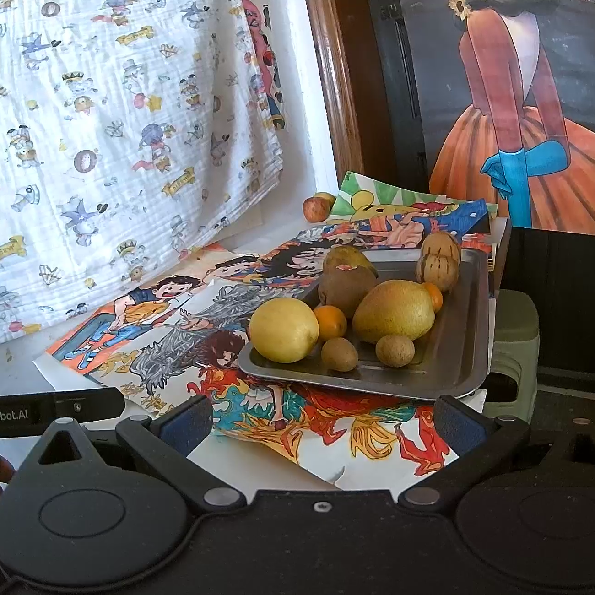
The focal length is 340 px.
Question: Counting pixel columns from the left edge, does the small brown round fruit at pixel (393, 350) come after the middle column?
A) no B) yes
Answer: B) yes

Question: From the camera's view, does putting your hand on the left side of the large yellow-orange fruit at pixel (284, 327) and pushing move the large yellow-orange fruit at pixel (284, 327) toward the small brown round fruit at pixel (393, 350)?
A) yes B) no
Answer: A) yes

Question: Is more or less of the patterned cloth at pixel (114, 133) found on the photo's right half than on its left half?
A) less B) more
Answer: A) less

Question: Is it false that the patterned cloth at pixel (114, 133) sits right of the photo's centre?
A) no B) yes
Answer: B) yes

